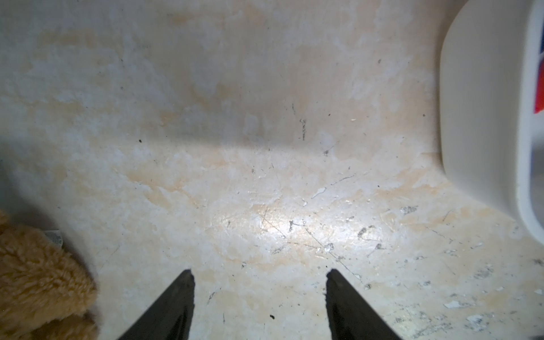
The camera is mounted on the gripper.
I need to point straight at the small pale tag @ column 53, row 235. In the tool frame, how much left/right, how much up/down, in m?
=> Left by 0.224 m, down by 0.059 m.
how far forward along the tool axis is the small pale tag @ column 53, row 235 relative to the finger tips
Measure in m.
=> 0.086 m.
